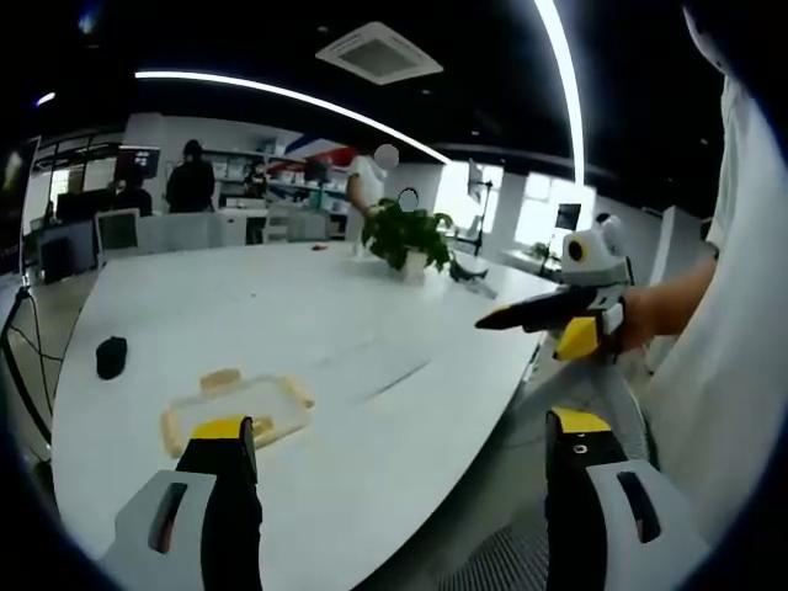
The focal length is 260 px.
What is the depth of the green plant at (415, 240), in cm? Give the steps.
True span ~ 31.1 cm
Edge pixels: (365, 226), (447, 249)
Span in the image = sqrt((447 - 365)**2 + (249 - 226)**2) = 85 px
Depth = focal length * true span / span in the image = 260 * 31.1 / 85 = 95.1 cm
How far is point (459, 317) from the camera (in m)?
0.725
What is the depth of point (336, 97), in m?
3.312
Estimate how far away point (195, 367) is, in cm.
29.6
